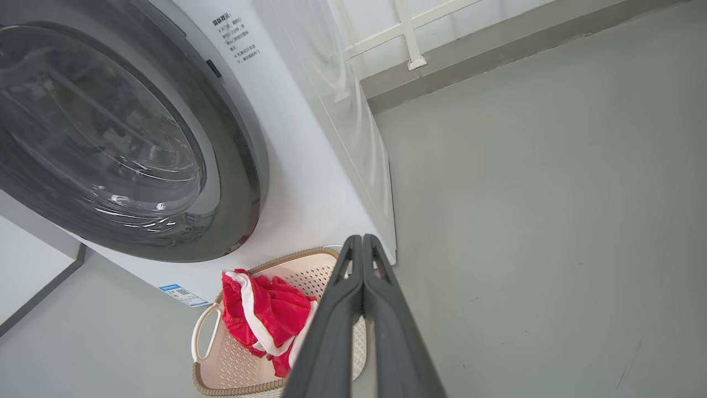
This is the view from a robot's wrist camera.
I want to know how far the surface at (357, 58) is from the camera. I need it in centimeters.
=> About 110.3 cm.
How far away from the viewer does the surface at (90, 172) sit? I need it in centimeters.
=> About 45.4 cm.
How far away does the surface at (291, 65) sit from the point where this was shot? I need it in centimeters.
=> About 31.2 cm.
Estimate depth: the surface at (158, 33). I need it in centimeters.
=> About 23.8 cm.
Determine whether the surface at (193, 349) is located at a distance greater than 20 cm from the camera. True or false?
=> True.
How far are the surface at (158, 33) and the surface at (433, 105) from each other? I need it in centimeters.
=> About 86.0 cm.
